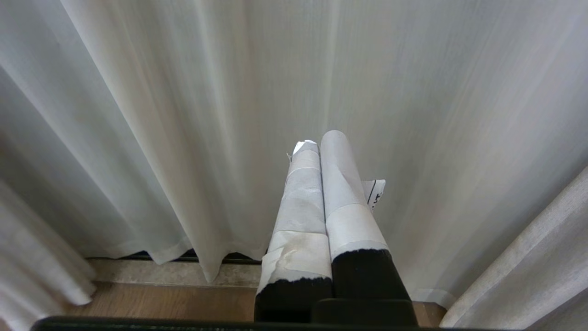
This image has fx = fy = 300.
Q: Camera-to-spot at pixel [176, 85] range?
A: 56.6 cm
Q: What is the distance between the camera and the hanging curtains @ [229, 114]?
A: 61.3 cm
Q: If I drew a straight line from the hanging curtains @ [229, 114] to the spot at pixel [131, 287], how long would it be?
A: 76.6 cm
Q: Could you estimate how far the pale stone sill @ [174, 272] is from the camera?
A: 98.9 cm
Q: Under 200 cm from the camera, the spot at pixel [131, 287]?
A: yes
